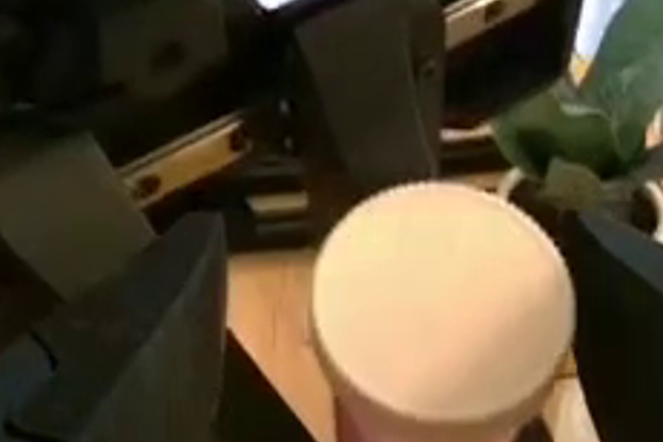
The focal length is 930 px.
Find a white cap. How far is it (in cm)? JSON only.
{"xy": [446, 299], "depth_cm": 9.6}
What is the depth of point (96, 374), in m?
0.067
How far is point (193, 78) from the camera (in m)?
0.165
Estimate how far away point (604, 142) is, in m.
0.444
